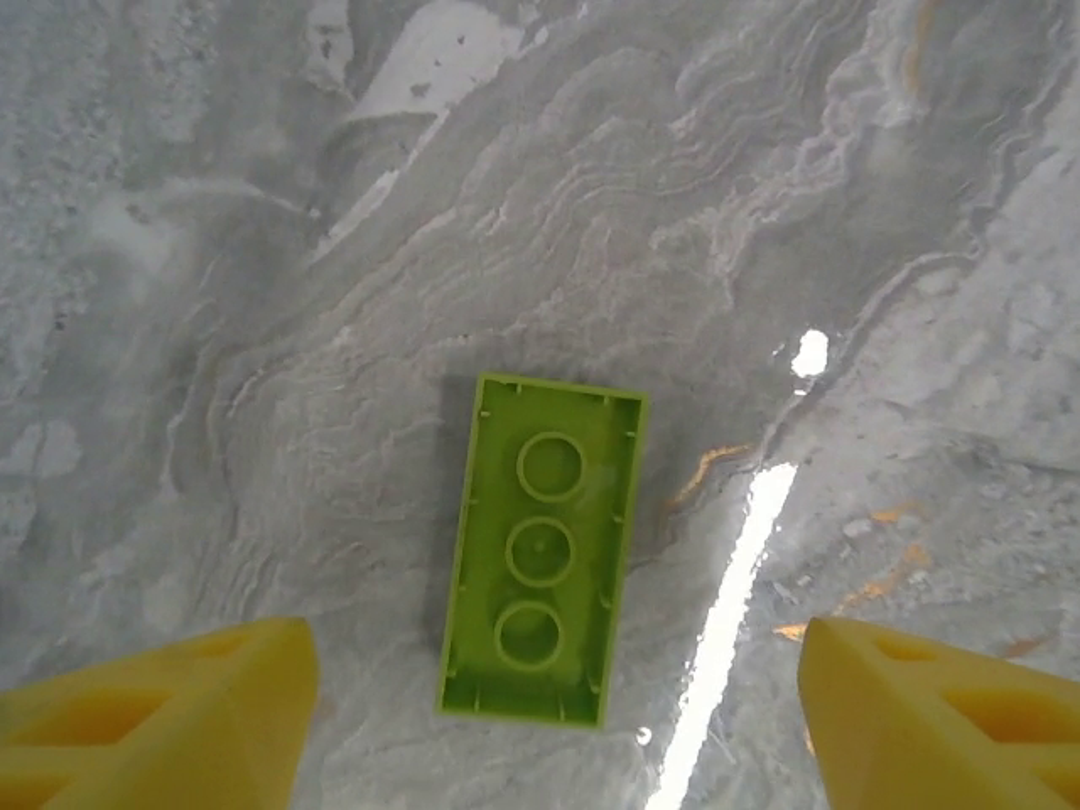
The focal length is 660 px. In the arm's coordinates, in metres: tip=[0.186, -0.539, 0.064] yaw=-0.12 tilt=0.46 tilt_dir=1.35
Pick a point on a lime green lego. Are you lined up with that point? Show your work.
Lime green lego: at (540, 549)
Going straight down, the gripper lands at: (549, 597)
Gap right in the image ≈ -0.001 m
Gap up in the image ≈ 0.009 m
Image right, in the arm's axes = (cos(yaw), sin(yaw)) = (cos(-0.12), sin(-0.12)) = (0.993, -0.120)
Image up, in the arm's axes = (-sin(yaw), cos(yaw)) = (0.120, 0.993)
Move = gap right · image right + gap up · image up = -0.001 · (0.993, -0.120) + 0.009 · (0.120, 0.993) = (0.000, 0.009) m
Target = tip + move = (0.186, -0.539) + (0.000, 0.009) = (0.186, -0.530) m
Length of the move = √(0.000² + 0.009²) = 0.009 m
Lined up (within 0.02 m)? 0.009 < 0.02, so yes
